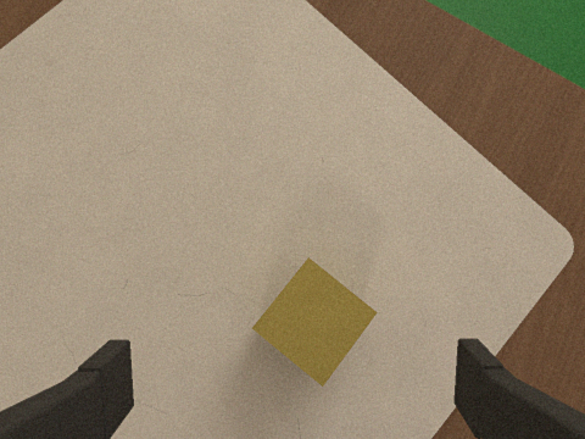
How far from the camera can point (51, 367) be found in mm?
219

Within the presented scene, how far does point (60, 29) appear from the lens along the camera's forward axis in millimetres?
253

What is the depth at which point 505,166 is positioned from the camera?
0.24 meters

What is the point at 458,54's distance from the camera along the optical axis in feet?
0.82

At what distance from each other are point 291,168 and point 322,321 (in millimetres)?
99

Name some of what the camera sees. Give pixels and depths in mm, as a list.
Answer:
- cube (315, 321): 181 mm

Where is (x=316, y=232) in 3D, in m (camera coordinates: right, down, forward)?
(0.015, 0.008, 0.231)

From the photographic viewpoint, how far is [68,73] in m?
0.25

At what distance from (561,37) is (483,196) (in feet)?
3.58

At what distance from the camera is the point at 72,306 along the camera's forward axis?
22.4 centimetres

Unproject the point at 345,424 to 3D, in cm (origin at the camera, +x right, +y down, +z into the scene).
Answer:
(3.0, 11.5, 21.2)

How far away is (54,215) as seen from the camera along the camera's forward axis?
0.23 metres

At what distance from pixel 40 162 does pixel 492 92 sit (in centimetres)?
28.9

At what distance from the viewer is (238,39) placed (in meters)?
0.25

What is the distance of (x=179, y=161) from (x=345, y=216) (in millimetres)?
107
